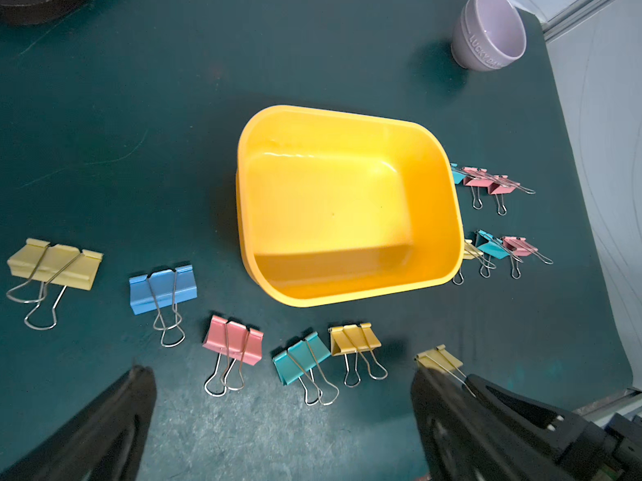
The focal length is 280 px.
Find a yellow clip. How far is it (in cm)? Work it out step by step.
Position in the image: (79, 274)
Edge pixels: (50, 279), (57, 244)
Apparent size = sqrt((57 - 50)^2 + (279 - 244)^2) = 36 px
Actual size: about 2.6 cm
Depth = focal length * actual size / apparent size = 280 * 2.6 / 36 = 20.2 cm
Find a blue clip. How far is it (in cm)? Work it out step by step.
Position in the image: (145, 296)
Edge pixels: (158, 271), (165, 306)
Apparent size = sqrt((165 - 158)^2 + (306 - 271)^2) = 36 px
Actual size: about 2.9 cm
Depth = focal length * actual size / apparent size = 280 * 2.9 / 36 = 22.6 cm
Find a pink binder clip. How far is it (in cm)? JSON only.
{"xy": [232, 340], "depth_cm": 24.5}
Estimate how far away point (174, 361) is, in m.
0.235
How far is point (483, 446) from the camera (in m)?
0.063
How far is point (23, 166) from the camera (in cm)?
22.0
